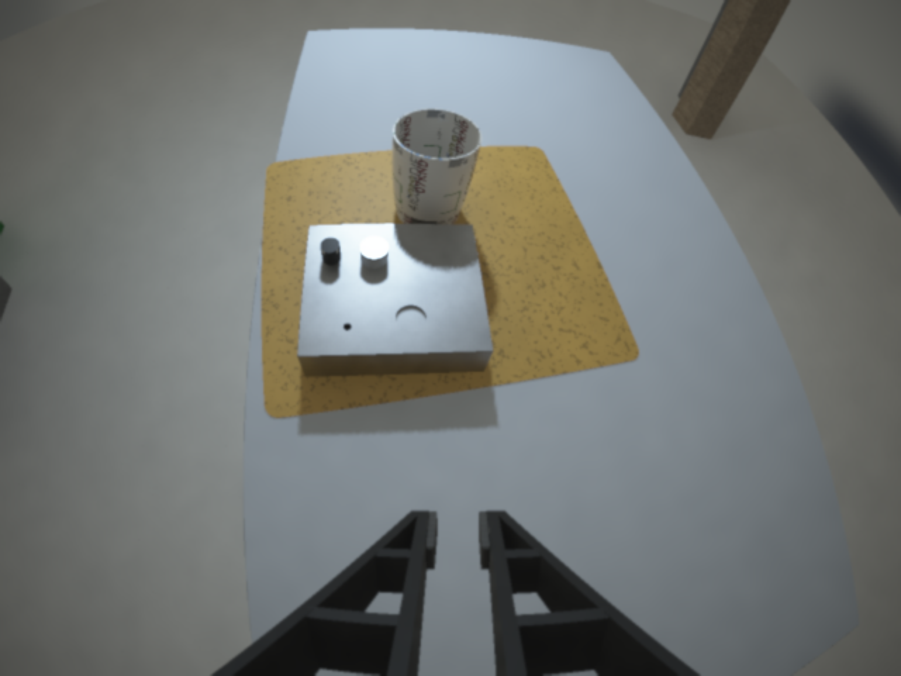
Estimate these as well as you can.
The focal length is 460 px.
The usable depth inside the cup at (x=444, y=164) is 4.5 in.
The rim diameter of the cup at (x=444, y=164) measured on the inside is 3.6 in.
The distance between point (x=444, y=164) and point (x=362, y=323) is 7.0 in.
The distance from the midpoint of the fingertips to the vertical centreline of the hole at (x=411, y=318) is 8.2 in.
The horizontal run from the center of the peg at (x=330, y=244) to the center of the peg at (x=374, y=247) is 1.7 in.
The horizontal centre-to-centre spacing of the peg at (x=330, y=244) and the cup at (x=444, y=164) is 6.2 in.
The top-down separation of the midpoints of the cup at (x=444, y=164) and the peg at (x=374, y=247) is 5.2 in.
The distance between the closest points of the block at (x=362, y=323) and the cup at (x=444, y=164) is 0.9 in.
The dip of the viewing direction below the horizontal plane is 60 deg.
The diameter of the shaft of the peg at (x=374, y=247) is 1.1 in.
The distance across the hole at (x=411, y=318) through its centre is 1.1 in.
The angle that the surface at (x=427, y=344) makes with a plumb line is 90 deg.
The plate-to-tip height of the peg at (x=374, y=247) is 0.7 in.
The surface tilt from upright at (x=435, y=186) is 2 deg.
